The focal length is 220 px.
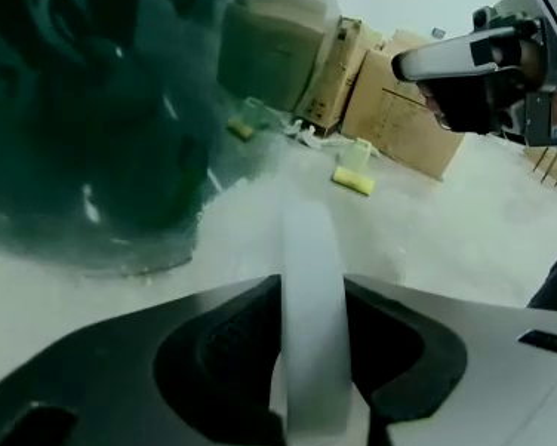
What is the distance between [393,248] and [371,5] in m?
3.232

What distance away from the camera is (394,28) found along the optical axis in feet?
6.488

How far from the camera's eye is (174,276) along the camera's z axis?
0.437m

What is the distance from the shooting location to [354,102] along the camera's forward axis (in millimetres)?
887

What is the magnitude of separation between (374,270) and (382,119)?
2.335 feet

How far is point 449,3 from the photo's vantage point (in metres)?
1.464

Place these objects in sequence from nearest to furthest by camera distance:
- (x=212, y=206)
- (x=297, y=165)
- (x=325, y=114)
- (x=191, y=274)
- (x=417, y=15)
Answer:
(x=191, y=274) < (x=212, y=206) < (x=297, y=165) < (x=325, y=114) < (x=417, y=15)

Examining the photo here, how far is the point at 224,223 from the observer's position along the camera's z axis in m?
0.549

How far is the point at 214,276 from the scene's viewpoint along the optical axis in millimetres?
454

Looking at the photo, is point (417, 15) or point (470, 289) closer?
point (470, 289)

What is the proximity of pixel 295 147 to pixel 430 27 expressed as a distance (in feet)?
9.817

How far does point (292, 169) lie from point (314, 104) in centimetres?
36.0

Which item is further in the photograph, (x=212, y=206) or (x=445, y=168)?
(x=445, y=168)

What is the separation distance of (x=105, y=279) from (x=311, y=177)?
0.628 meters

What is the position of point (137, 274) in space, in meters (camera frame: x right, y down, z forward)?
(-0.276, 0.111, 0.418)

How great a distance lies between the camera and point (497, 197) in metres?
0.900

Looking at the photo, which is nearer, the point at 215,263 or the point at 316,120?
the point at 215,263

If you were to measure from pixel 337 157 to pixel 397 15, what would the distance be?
2842mm

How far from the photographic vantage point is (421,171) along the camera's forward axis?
907 millimetres

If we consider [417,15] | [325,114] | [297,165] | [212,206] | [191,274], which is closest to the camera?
[191,274]

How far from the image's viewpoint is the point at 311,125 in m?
0.930

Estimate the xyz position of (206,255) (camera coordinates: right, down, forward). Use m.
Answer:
(-0.152, 0.072, 0.483)

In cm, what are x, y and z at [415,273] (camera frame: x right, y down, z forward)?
(34.2, 14.2, 52.1)
